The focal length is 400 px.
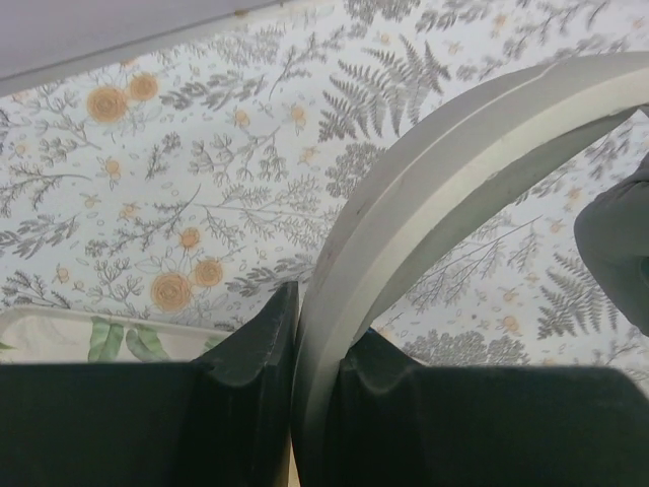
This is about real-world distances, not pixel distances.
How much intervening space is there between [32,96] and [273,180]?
26.0cm

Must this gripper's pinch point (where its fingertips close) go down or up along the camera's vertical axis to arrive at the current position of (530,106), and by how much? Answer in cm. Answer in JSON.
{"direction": "up", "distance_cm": 4.3}

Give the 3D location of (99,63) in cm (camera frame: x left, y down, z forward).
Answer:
(22.5, -19.0, 40.8)

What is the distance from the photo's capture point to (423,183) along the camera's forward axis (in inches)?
2.84

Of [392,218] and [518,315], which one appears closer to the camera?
[392,218]

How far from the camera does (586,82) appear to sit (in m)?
0.067

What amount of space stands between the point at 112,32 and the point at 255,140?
18.3 cm

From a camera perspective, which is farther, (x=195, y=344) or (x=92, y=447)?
(x=195, y=344)

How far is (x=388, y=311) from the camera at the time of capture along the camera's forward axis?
395 mm

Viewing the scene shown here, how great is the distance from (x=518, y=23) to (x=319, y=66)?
0.223 m

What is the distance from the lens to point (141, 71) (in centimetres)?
40.7

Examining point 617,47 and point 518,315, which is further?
point 617,47

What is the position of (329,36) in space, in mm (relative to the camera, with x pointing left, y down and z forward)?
(-13, -223, 417)

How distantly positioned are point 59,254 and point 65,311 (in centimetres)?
5.8

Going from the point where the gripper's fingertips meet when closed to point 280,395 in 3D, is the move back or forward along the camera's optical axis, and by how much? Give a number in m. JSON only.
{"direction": "back", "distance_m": 0.071}

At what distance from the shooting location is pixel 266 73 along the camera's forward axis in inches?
16.21

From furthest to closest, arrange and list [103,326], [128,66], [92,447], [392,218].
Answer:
[128,66] > [103,326] > [392,218] > [92,447]

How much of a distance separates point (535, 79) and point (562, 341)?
1.337 ft

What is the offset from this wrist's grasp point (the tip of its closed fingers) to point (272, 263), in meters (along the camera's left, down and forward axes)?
(0.043, -0.002, 0.247)

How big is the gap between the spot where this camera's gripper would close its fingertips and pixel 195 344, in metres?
0.269

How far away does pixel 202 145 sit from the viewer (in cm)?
40.3

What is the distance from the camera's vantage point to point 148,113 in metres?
0.404

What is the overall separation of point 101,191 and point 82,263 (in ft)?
0.242

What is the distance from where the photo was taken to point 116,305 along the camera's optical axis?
15.22 inches

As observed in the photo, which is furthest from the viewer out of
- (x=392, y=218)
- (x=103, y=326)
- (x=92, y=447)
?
(x=103, y=326)

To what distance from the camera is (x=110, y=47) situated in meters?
0.411

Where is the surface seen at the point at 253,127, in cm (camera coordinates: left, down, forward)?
(6.5, -12.2, 40.6)
